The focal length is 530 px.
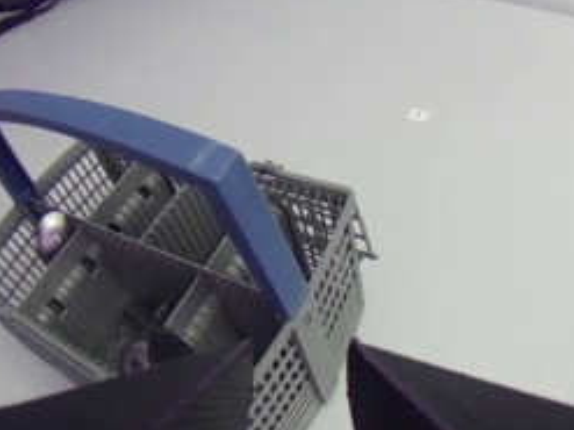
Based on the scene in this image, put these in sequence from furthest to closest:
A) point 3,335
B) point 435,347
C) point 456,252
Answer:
point 3,335, point 456,252, point 435,347

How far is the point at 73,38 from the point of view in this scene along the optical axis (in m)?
0.803

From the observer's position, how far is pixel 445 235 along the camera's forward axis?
39.3 cm

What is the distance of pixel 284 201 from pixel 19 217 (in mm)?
185

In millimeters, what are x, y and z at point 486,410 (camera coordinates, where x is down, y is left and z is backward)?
(25, -25, -60)

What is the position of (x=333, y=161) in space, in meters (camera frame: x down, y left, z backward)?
(-0.048, -0.041, -0.471)

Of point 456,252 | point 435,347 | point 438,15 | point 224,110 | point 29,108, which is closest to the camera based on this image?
point 29,108

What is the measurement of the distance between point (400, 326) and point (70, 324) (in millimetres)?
221

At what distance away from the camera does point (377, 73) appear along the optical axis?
0.549m

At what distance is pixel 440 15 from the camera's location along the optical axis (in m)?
0.605

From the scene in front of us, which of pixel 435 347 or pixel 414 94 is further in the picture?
pixel 414 94

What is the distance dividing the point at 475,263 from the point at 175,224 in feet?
0.705

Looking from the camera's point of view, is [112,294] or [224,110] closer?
[112,294]

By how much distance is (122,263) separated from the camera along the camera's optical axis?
325 millimetres

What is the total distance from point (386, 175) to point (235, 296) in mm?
222

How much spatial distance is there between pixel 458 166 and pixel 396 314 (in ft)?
0.506

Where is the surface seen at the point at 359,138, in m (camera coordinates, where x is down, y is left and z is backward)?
(-0.071, -0.067, -0.485)

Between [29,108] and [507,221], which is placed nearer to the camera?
[29,108]

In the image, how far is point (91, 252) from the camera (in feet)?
1.065

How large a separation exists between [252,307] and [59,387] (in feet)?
0.684

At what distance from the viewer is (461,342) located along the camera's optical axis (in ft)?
1.093

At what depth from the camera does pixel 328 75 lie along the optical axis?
1.842ft

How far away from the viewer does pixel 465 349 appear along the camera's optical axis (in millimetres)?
329
